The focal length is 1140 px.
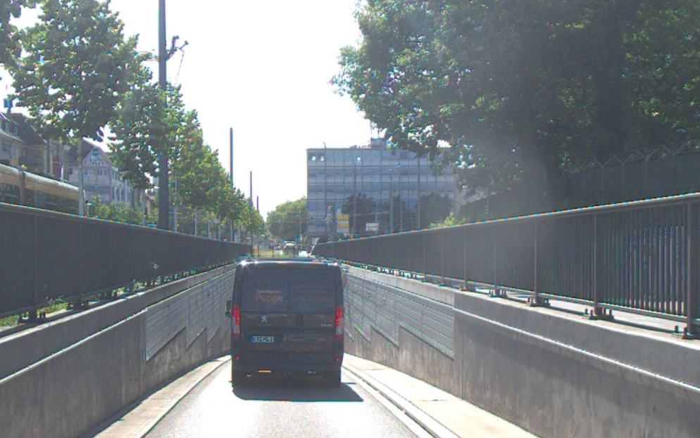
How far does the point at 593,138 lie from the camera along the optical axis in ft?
157

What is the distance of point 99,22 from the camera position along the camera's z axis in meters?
21.7

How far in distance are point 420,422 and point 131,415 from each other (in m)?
3.62

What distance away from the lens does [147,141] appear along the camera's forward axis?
31.1 meters

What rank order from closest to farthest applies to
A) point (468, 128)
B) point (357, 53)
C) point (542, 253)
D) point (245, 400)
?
point (542, 253) < point (245, 400) < point (468, 128) < point (357, 53)

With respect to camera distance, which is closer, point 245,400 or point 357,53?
point 245,400

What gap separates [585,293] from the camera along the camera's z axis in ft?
37.8

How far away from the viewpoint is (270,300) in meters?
19.6

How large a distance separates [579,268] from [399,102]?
1909 inches

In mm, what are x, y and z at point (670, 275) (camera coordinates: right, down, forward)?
(2518, 427, 9073)

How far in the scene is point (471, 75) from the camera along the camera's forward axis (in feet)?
150

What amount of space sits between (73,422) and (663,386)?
5677mm

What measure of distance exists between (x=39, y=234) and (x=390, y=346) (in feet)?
60.1

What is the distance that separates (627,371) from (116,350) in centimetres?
709

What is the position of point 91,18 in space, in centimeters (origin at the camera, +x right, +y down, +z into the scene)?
(-485, -359, 2139)

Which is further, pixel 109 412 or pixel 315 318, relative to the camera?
pixel 315 318

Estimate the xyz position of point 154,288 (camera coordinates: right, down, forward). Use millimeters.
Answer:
(-3332, 1127, 19318)

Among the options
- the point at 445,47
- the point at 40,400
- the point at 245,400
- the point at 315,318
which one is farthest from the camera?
the point at 445,47

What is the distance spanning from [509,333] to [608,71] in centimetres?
3182

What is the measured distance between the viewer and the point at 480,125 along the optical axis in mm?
47851

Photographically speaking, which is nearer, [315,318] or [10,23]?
[10,23]

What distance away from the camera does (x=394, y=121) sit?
6401cm

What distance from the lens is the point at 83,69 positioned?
21.8 meters
